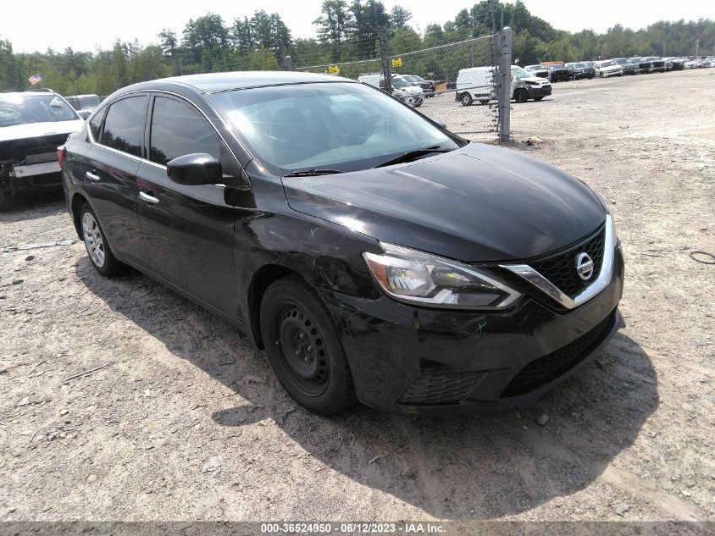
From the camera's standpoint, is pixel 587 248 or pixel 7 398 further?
pixel 7 398

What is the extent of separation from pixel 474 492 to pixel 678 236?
12.3 feet

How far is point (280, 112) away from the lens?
3377 mm

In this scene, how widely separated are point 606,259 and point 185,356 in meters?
2.66

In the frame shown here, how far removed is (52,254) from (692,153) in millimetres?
8769

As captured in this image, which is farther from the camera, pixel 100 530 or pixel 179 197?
pixel 179 197

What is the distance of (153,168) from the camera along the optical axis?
3.73 meters

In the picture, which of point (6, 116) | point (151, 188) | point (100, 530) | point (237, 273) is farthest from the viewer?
point (6, 116)

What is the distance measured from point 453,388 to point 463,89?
33.8 ft

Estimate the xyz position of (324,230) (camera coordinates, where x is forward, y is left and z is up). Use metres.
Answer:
(2.52, 0.16, 0.17)

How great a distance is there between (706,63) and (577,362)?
89425 mm

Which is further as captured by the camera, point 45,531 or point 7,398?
point 7,398

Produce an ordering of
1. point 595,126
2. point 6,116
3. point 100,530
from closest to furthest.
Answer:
point 100,530, point 6,116, point 595,126

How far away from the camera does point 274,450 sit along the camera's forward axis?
106 inches

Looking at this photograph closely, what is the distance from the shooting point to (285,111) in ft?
11.2

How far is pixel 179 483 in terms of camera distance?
253 cm

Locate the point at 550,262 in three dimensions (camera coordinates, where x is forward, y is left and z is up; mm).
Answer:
(2372, -841, 26)

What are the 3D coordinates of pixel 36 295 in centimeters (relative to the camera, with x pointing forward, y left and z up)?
(490, 290, -25)

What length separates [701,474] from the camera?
229cm

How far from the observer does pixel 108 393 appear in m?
3.31

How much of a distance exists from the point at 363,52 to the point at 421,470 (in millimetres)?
13638

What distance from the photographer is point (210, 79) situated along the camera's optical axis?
150 inches

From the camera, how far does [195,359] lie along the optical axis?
11.9 feet
